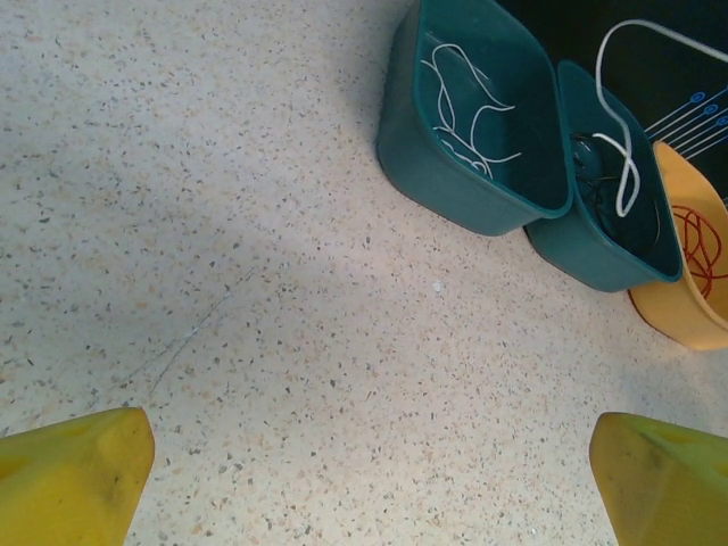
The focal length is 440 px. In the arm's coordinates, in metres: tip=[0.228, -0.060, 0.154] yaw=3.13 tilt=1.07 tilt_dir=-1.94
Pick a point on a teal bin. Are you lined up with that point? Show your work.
Teal bin: at (607, 250)
Spot straight below the gripper: (199, 471)
Gap right in the image ≈ 0.288 m
Gap up in the image ≈ 0.179 m
Image right, in the arm's axes = (cos(yaw), sin(yaw)) = (cos(3.13), sin(3.13)) = (-1.000, 0.012)
Image up, in the arm's axes = (-sin(yaw), cos(yaw)) = (-0.012, -1.000)
Move = gap right × image right + gap up × image up = 0.288 × (-1.000, 0.012) + 0.179 × (-0.012, -1.000) = (-0.290, -0.176) m
New position = tip + move = (0.228, -0.060) + (-0.290, -0.176) = (-0.062, -0.236) m
Distance to move = √((-0.290)² + (-0.176)²) = 0.339 m
Lined up (within 0.02 m)? 0.339 ≥ 0.02, so no
